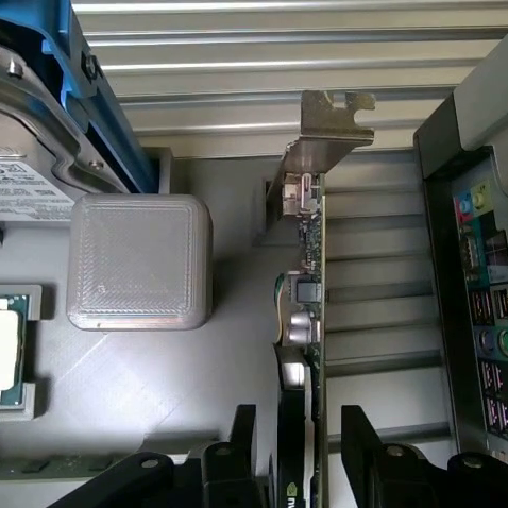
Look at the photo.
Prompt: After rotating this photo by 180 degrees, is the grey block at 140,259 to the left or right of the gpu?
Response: right

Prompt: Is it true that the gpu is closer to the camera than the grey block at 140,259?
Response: no

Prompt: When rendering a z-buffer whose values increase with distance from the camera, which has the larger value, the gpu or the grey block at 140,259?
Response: the gpu

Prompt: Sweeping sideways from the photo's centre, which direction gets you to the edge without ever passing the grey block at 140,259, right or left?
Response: right

